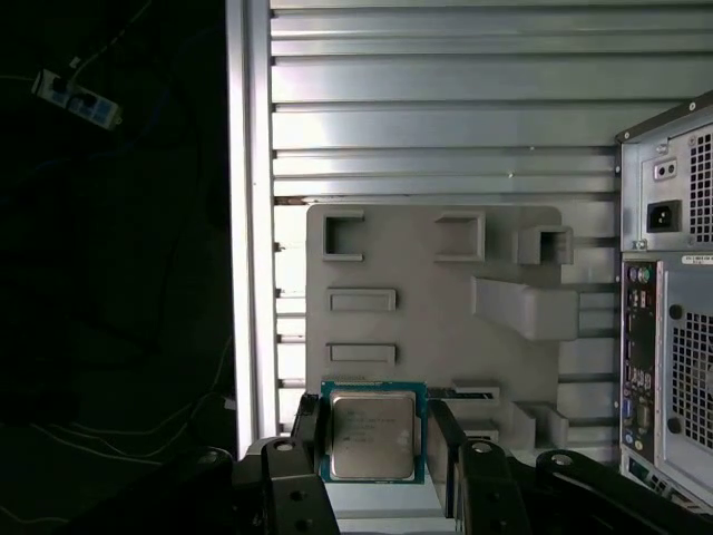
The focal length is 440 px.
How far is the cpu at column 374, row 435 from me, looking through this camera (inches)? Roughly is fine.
6 in

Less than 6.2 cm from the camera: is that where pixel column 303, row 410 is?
no

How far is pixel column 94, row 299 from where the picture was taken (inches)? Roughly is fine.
48 in

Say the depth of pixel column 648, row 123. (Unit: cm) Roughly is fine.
33 cm

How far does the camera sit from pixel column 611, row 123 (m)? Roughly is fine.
0.38 m

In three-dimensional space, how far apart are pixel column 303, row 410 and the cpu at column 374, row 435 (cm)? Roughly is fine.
3 cm

